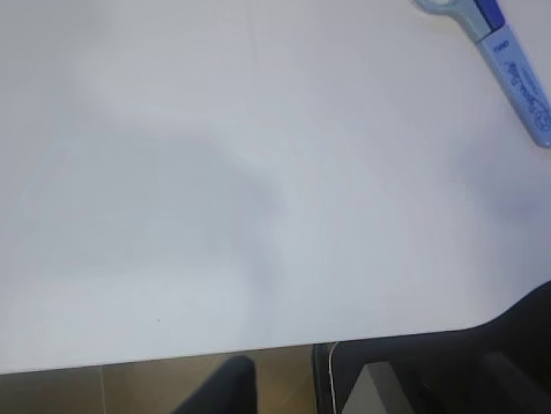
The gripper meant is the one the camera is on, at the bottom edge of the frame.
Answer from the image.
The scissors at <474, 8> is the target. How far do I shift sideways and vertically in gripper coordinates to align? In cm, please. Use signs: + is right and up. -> 5.8, 8.1
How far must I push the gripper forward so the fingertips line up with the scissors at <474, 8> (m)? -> 0.220
